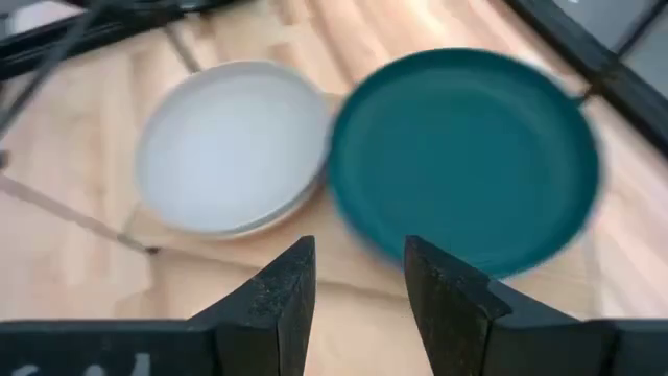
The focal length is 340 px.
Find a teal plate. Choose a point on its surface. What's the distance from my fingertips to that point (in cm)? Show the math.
Where the fingertips would meet: pixel (364, 247), depth ≈ 10.9 cm
Teal plate: pixel (466, 157), depth ≈ 27.5 cm
Ahead = object depth - fingertip depth = 27.5 - 10.9 = 16.6 cm
Right of the fingertips ≈ 9.9 cm
Down from the fingertips ≈ -4.5 cm
Total distance = √(ahead² + right² + down²) = √(16.6² + 9.9² + (-4.5)²) = 19.8 cm
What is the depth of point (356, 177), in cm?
28.2
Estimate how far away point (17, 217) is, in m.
0.393
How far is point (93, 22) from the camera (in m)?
0.513
